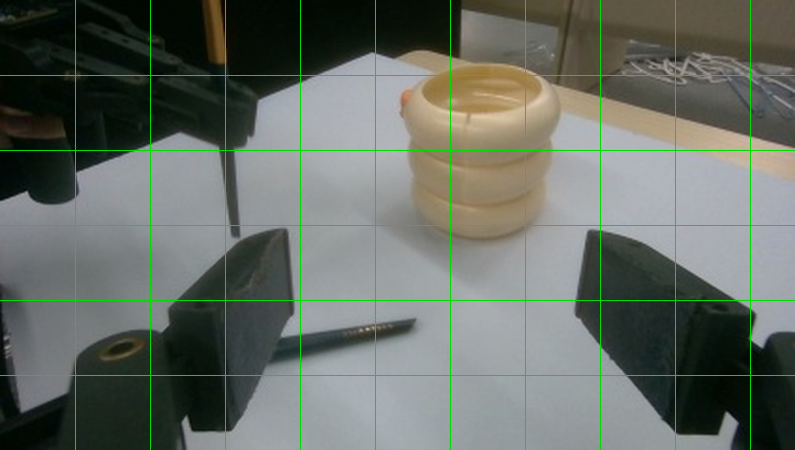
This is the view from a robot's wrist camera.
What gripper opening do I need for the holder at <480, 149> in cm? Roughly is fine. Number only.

10

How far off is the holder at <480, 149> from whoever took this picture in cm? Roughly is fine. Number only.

24

